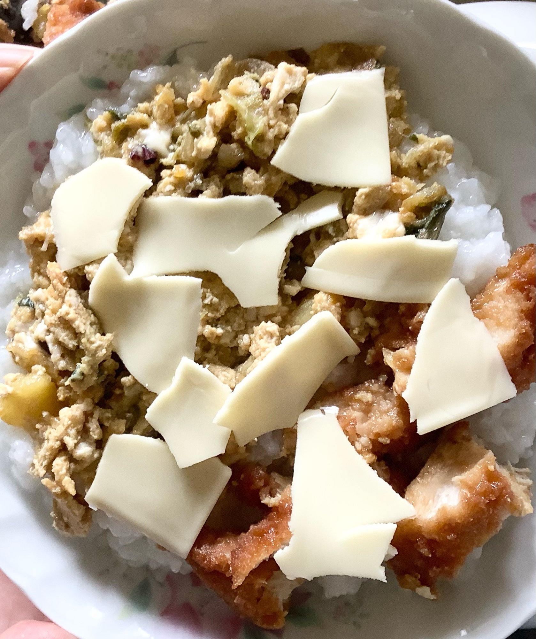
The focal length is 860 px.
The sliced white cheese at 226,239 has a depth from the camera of 26.4 centimeters.
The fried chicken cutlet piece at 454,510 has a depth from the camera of 24.8 centimeters.
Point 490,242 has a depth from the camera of 27.1 centimeters.
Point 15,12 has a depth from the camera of 33.5 centimeters.
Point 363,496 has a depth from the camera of 25.0 centimeters.
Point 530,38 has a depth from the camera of 28.4 centimeters.
